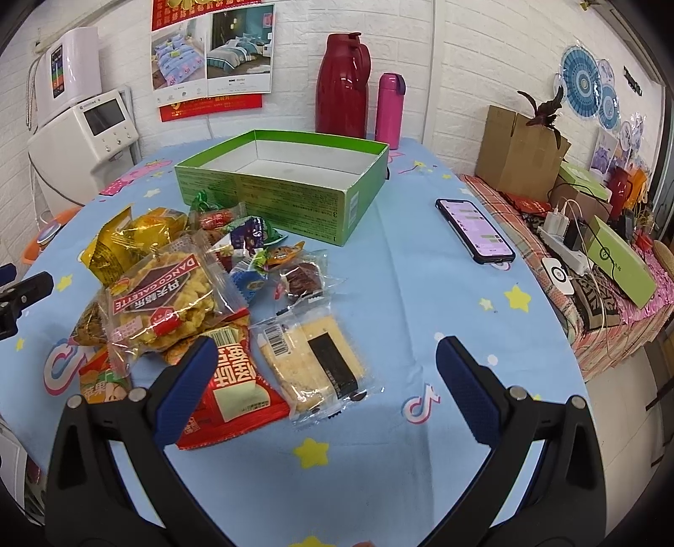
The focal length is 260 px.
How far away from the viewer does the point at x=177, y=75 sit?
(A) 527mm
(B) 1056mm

(A) 527mm

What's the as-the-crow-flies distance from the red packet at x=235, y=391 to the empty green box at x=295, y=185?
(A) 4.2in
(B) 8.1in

(B) 8.1in

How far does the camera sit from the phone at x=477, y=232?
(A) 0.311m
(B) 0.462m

(A) 0.311m

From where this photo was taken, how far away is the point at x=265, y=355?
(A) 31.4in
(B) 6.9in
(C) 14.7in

(B) 6.9in

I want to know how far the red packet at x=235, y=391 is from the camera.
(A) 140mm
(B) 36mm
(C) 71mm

(A) 140mm

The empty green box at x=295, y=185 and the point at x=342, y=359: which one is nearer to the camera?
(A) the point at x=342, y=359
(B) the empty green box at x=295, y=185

(A) the point at x=342, y=359

